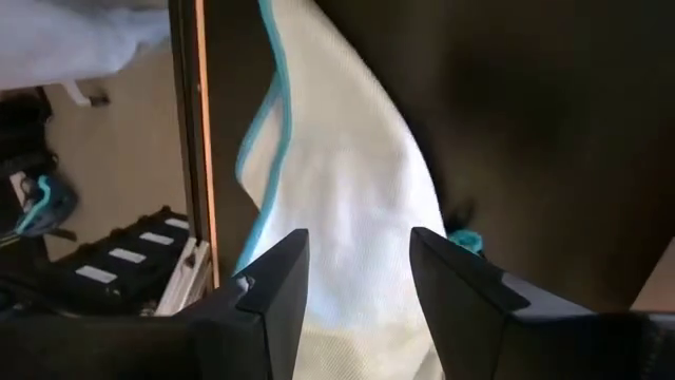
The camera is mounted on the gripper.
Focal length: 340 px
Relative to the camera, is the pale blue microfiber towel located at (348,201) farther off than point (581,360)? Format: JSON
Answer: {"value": true}
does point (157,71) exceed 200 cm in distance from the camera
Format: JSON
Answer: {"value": false}
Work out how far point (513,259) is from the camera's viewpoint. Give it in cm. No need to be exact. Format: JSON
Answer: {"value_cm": 20}
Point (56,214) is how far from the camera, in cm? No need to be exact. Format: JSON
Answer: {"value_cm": 146}
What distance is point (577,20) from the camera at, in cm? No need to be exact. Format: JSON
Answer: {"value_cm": 15}
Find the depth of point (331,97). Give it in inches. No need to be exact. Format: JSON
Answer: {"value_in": 7}
